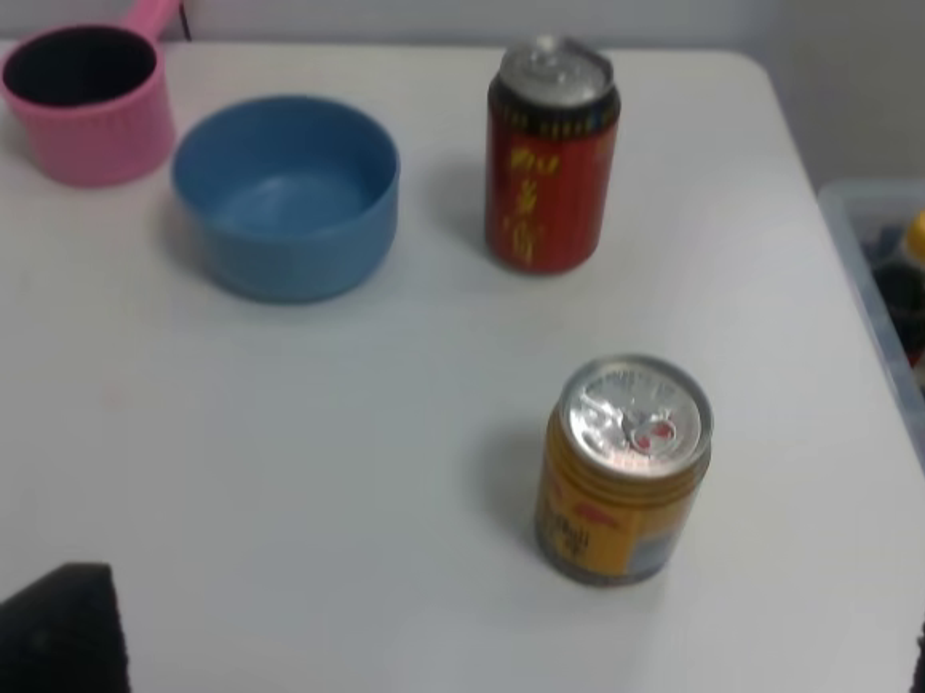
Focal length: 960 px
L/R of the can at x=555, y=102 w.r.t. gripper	right
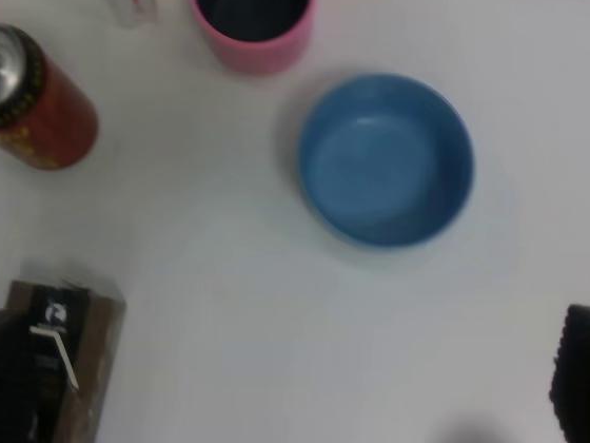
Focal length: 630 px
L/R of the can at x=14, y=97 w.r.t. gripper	left
